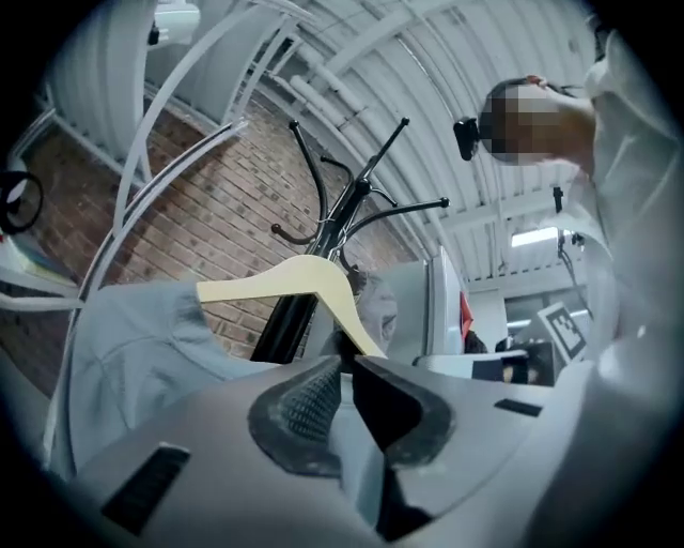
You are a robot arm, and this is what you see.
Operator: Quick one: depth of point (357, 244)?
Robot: approx. 116.8 cm
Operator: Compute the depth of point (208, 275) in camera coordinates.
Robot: approx. 50.8 cm
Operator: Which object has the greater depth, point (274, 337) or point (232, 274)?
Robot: point (232, 274)
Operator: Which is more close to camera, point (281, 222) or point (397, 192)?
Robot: point (281, 222)
